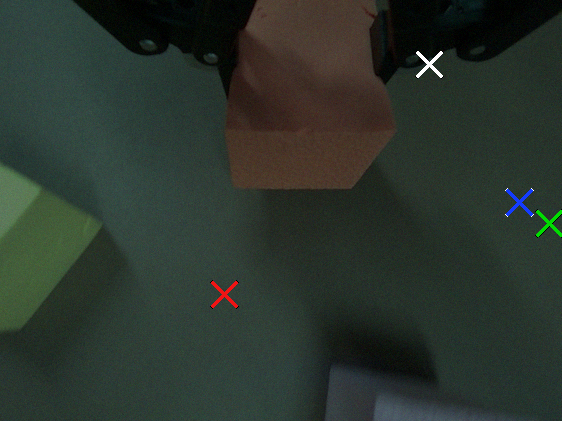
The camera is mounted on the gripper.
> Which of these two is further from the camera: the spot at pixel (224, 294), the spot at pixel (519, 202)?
The spot at pixel (519, 202)
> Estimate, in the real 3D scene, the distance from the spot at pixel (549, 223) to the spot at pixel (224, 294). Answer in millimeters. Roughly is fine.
Roughly 207 millimeters
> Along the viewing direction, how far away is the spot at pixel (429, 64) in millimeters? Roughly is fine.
Roughly 244 millimeters
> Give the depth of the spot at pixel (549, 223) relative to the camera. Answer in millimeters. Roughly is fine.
Roughly 214 millimeters
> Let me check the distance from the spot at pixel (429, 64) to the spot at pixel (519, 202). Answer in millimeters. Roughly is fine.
Roughly 113 millimeters
